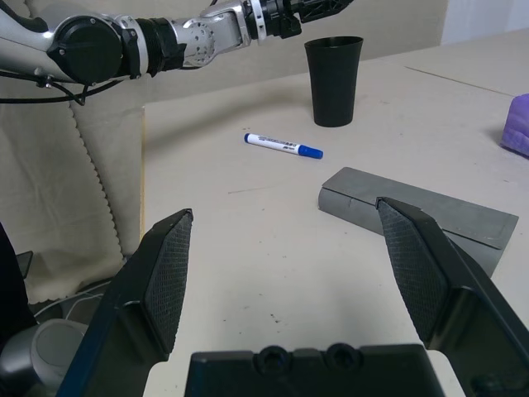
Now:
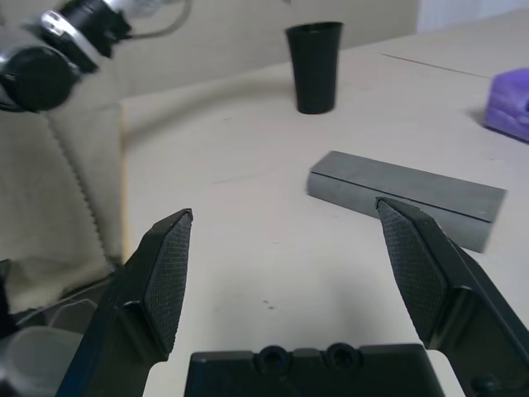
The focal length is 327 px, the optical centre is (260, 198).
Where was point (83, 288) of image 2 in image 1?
[99, 283]
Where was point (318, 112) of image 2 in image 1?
[335, 125]
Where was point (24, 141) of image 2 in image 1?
[51, 139]
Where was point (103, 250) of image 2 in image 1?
[120, 246]
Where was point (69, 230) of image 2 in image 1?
[89, 226]
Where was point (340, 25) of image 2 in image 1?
[361, 40]
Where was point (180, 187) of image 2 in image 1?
[196, 195]
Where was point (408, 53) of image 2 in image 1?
[430, 67]
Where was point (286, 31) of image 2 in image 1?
[306, 44]
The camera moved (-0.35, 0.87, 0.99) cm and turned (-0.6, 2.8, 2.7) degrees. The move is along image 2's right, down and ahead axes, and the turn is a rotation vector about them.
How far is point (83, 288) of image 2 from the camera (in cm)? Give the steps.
In image 1: (99, 283)
Lens distortion: small
Without the rotation = (99, 283) rotated by (0.6, -2.8, -2.7) degrees = (83, 290)
Parallax in y = 290 − 288 = 2 px, too small to triangulate
Estimated depth ≈ 130.5 cm
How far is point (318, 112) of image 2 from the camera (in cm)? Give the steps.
In image 1: (335, 125)
Lens distortion: small
Without the rotation = (335, 125) rotated by (0.6, -2.8, -2.7) degrees = (315, 119)
Parallax in y = 119 − 112 = 7 px, too small to triangulate
Estimated depth ≈ 49.8 cm
